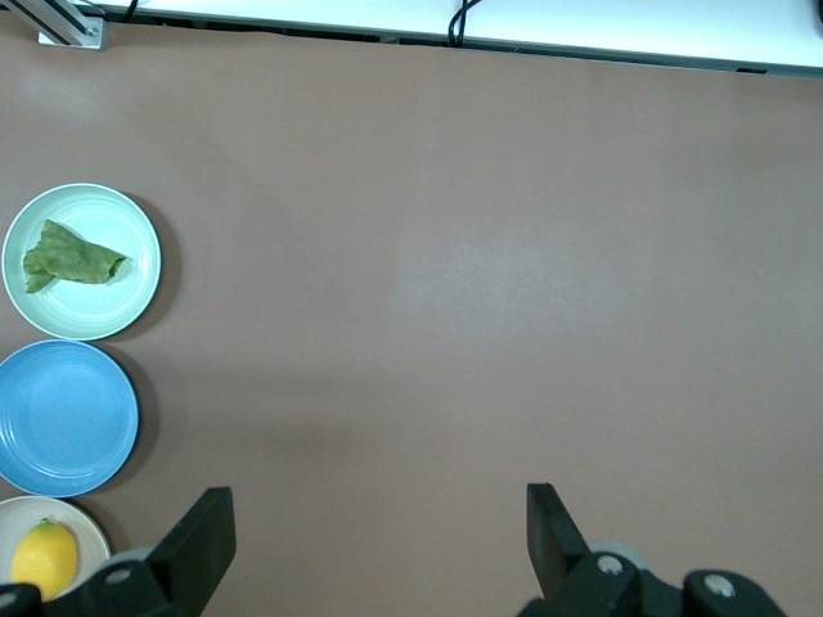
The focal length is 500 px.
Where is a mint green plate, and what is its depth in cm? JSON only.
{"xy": [79, 311], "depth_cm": 63.7}
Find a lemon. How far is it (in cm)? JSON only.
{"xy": [44, 562], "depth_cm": 59.0}
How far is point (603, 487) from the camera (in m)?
0.639
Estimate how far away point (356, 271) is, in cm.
64.4
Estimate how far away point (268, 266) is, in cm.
64.5
